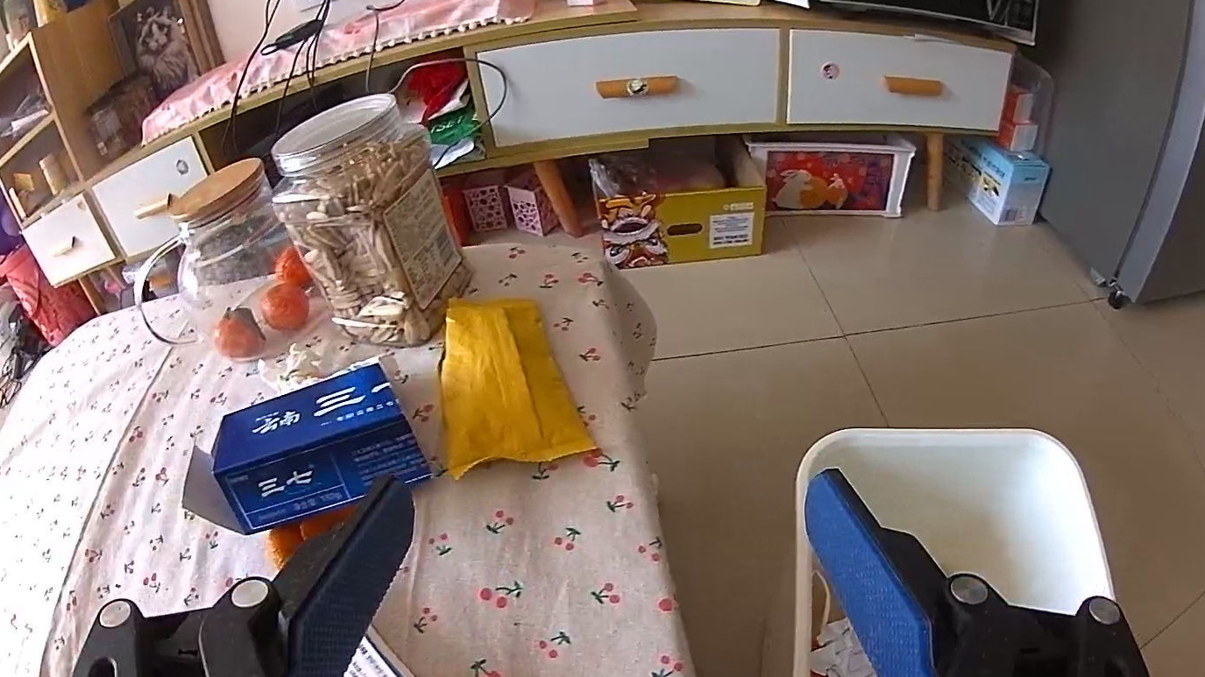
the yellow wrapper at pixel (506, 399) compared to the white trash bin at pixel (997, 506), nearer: the yellow wrapper
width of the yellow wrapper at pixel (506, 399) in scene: 7 cm
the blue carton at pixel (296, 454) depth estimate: 22 cm
